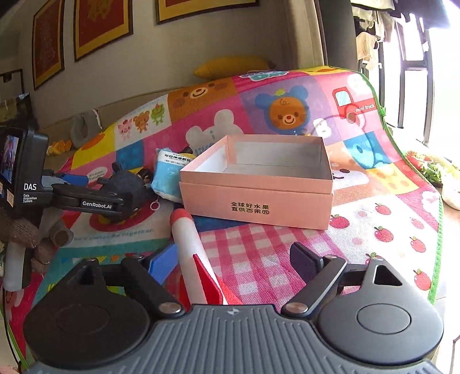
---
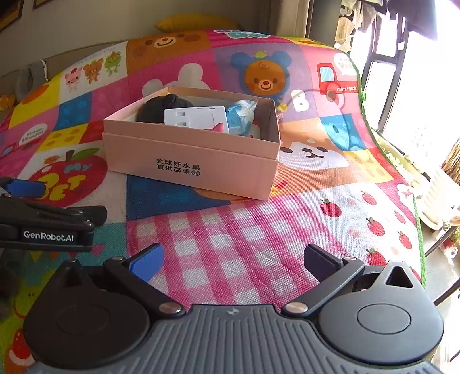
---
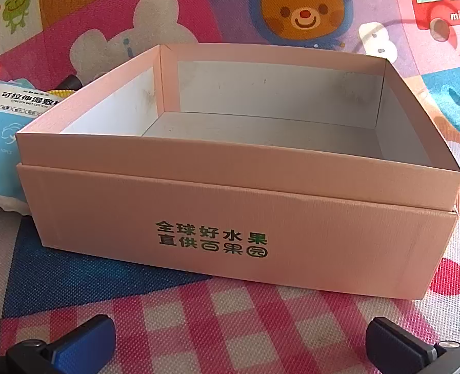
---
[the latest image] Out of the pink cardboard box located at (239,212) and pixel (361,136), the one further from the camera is pixel (361,136).
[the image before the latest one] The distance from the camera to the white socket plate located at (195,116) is 0.245 m.
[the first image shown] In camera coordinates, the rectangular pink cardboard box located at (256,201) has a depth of 0.261 m.
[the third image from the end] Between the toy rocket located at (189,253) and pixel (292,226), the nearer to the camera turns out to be the toy rocket located at (189,253).
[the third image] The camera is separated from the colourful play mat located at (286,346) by 0.142 m.
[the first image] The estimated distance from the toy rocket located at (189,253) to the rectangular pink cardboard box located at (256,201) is 0.105 m.
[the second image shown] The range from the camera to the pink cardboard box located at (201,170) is 0.218 m.
